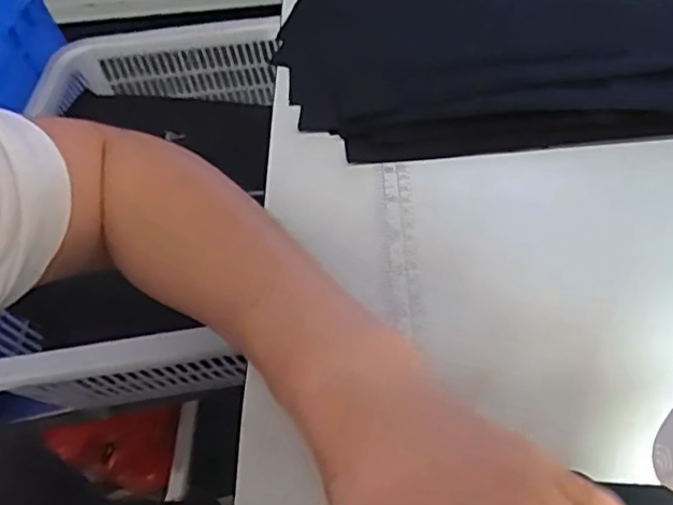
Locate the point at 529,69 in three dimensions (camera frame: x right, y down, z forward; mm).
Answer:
(132, -126, 392)

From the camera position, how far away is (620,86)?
0.36m

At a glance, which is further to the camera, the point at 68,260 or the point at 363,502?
the point at 68,260

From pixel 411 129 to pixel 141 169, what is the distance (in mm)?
159

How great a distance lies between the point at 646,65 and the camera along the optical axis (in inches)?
14.94

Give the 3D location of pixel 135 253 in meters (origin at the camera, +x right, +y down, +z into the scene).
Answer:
(-0.093, 0.000, 0.309)

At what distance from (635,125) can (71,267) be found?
0.33 metres

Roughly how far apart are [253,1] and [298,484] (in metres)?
1.76

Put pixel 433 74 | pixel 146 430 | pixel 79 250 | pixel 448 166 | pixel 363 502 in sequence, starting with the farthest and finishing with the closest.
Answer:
pixel 146 430 → pixel 433 74 → pixel 448 166 → pixel 79 250 → pixel 363 502

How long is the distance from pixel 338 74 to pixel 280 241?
0.19m

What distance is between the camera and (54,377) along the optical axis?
45.3cm

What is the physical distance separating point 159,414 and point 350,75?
63.3 centimetres

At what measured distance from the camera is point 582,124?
0.35m

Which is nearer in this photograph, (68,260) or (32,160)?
(32,160)

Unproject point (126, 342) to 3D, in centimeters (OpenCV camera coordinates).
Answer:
(-14.3, 6.2, 45.6)

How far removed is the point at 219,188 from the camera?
1.021 ft

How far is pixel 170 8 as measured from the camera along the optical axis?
1895mm

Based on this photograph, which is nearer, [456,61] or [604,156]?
[604,156]

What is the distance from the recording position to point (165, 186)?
0.31m

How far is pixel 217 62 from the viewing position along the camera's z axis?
2.479 ft

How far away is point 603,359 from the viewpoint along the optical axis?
0.26 metres

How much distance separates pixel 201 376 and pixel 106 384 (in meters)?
0.07

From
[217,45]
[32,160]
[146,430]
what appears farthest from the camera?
[146,430]
